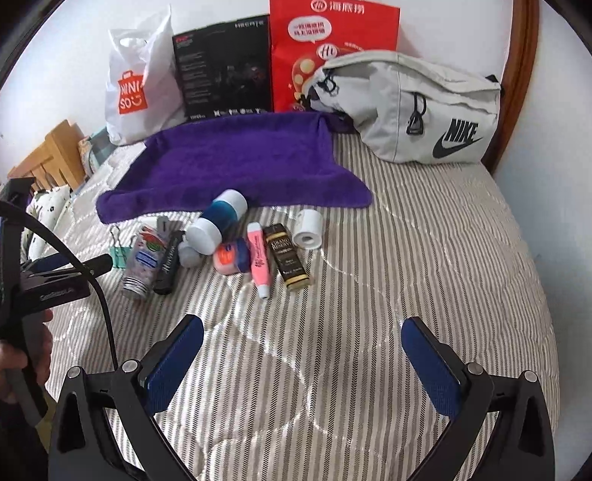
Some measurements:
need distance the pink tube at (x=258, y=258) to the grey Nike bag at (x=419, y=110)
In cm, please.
29.5 centimetres
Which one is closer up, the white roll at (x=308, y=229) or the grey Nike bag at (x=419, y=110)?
the white roll
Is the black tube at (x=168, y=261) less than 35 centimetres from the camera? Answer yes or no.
yes
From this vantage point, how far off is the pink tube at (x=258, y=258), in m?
0.223 metres
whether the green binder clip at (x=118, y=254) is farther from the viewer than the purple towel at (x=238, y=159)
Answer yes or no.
no
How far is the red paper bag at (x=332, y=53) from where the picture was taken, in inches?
12.1 inches
